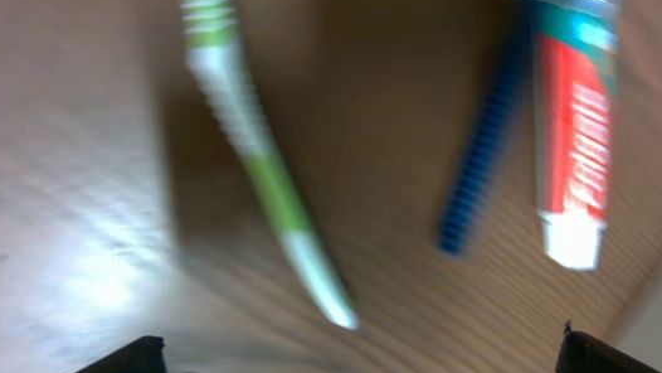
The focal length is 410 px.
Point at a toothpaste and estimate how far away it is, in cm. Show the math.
Location: (575, 42)
Endpoints: (569, 267), (577, 11)
Size in the image = √((577 - 569)² + (267 - 11)²) = 256 px
True size ≈ 11.0 cm
Distance from the camera = focal length × true size / size in the image = 410 × 11.0 / 256 = 17.6 cm
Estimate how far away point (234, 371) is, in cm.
17.3
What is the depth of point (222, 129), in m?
0.15
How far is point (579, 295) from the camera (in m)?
0.22
